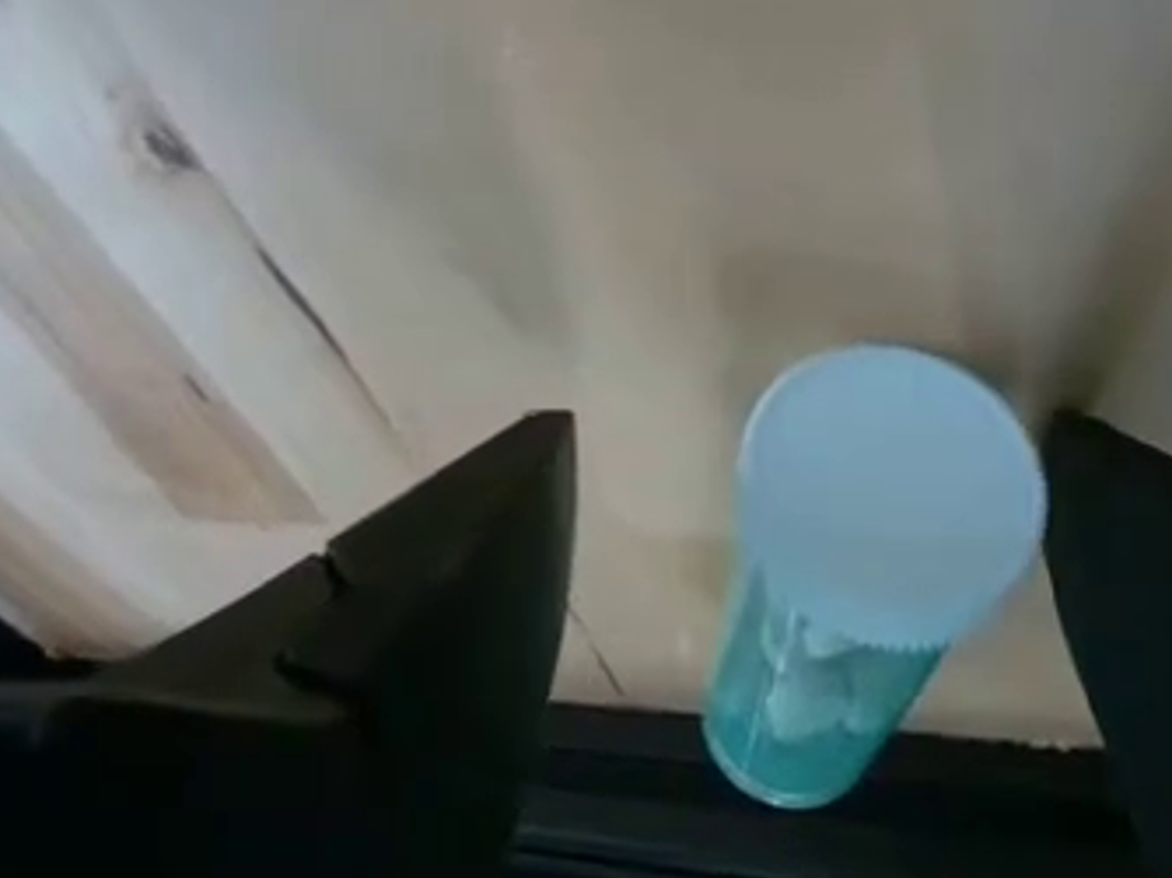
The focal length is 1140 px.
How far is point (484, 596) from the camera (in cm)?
7.6
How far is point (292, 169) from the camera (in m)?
0.105
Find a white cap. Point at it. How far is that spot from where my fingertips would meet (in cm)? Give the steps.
Where the fingertips would meet: at (829, 469), depth ≈ 11.0 cm
White cap: at (893, 473), depth ≈ 9.9 cm
Ahead = object depth - fingertip depth = 9.9 - 11.0 = -1.1 cm
Right of the fingertips ≈ 0.5 cm
Down from the fingertips ≈ -0.1 cm
Straight-line distance = √(ahead² + right² + down²) = √((-1.1)² + 0.5² + (-0.1)²) = 1.2 cm
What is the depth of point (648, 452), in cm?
12.8
